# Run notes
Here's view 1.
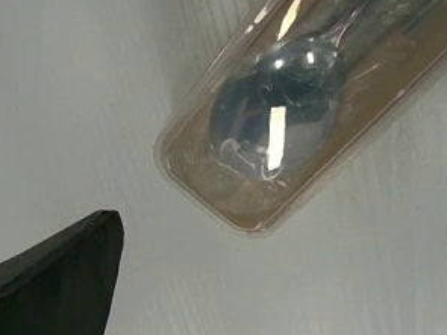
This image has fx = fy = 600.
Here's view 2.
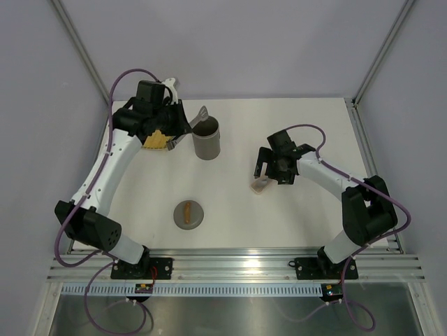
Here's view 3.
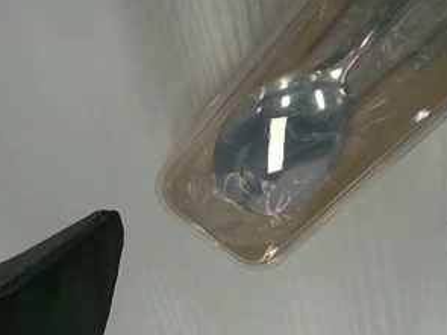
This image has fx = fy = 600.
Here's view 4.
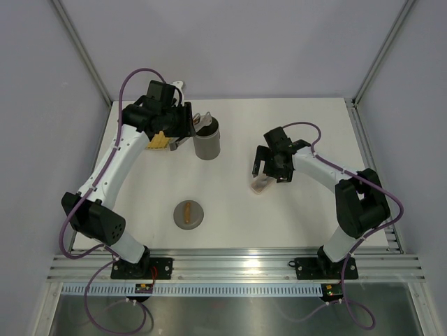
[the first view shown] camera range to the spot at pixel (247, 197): 20 cm
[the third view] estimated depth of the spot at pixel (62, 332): 12 cm
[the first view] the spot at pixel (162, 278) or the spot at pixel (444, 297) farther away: the spot at pixel (162, 278)
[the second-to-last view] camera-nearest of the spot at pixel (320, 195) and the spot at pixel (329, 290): the spot at pixel (320, 195)
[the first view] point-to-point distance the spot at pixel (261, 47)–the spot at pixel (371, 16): 3 cm
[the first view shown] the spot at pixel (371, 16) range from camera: 17 cm
